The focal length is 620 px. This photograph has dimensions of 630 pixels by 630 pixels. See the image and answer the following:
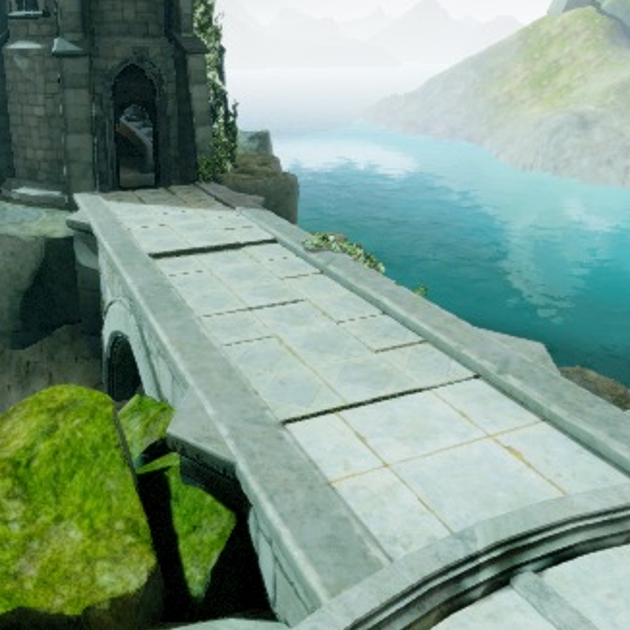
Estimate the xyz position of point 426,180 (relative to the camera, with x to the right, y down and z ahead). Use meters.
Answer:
(10.31, -13.06, 59.41)

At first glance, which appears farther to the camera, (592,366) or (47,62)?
(592,366)

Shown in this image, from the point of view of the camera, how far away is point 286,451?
6310 mm

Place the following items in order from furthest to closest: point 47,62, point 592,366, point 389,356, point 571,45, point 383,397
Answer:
point 571,45
point 592,366
point 47,62
point 389,356
point 383,397

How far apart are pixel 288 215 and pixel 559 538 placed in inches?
563

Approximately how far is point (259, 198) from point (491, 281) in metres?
27.4

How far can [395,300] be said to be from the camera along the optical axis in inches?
390

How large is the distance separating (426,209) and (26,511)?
47953 millimetres

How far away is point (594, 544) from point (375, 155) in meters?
61.2

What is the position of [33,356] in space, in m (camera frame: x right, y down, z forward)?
(-7.18, 1.03, 15.22)

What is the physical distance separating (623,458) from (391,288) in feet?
14.6

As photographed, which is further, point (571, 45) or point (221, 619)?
point (571, 45)

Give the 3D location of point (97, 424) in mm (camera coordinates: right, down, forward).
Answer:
(-2434, 1184, 6828)

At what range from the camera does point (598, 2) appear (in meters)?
63.0

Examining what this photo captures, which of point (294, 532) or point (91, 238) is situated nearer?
point (294, 532)

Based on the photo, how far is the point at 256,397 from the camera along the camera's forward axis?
23.5 ft

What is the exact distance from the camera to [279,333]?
9.18 m

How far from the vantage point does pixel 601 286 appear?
36.2 metres

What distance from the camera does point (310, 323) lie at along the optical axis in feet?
31.3

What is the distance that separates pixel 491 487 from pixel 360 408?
168cm

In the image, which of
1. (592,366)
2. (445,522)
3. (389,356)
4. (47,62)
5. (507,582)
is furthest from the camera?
(592,366)

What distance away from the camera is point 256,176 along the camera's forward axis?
17.7 metres

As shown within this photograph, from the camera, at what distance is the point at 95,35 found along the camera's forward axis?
50.9 ft
